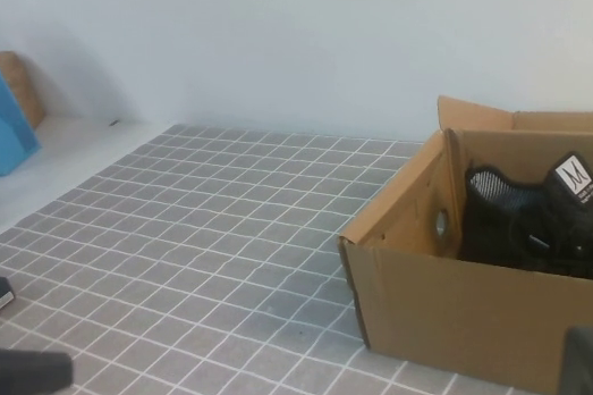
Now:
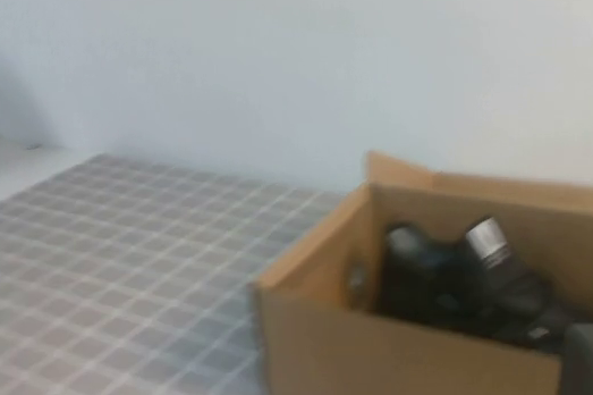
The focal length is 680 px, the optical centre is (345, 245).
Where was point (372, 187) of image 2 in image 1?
[448, 134]
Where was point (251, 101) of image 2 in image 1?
[317, 58]
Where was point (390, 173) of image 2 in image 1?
[467, 118]
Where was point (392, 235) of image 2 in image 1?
[472, 180]
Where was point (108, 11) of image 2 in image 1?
out of view
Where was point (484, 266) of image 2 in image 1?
[574, 204]
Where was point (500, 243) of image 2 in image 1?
[587, 179]
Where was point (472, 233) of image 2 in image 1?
[557, 171]
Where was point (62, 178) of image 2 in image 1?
[144, 152]
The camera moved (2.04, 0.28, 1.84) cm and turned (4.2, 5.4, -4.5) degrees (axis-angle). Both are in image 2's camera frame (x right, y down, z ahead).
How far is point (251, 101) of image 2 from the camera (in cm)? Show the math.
In image 1: (317, 58)
Lens distortion: small
With the camera's turn undone = (317, 58) rotated by (-4.2, -5.4, 4.5) degrees = (266, 105)
Parallax in x = 266 − 251 = 15 px
Pixels from centre = 266 − 345 = -79 px
Depth = (focal length × move right − pixels from centre × move ahead) ÷ parallax = (680 × 2.04 − (-79) × 1.84) ÷ 15 = (1387.2 − (-145.36)) ÷ 15 = 1532.56 ÷ 15 = 102.2 cm
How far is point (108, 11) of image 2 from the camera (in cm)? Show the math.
In image 1: out of view, so can't triangulate
Depth by eye ≈ 106.8 cm
